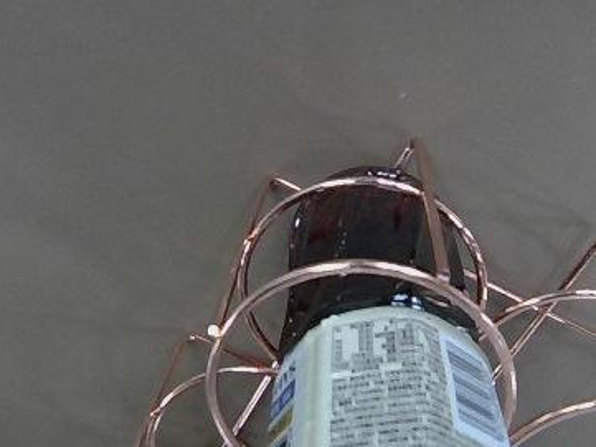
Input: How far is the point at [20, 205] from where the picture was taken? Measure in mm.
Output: It's roughly 325 mm from the lens.
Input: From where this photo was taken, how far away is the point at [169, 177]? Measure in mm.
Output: The depth is 315 mm.
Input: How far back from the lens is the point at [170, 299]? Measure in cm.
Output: Its depth is about 34 cm.
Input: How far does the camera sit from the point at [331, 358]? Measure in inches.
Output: The point at [331, 358] sits about 8 in away.
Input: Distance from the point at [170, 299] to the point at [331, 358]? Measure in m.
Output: Roughly 0.16 m.
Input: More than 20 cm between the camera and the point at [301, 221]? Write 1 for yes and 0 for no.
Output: 1
